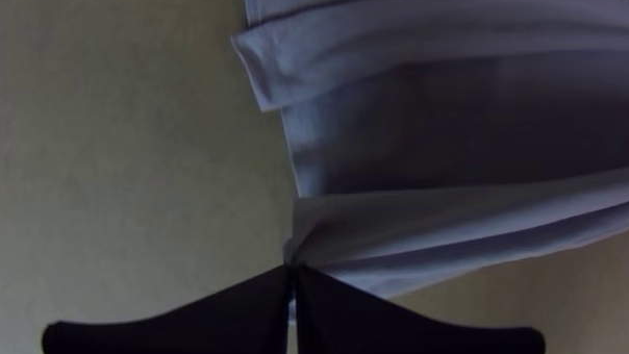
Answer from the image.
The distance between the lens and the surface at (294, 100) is 20.1cm.
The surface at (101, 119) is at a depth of 18.8cm.
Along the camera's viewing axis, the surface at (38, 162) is 18.4cm out.
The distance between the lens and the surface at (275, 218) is 20.6cm.
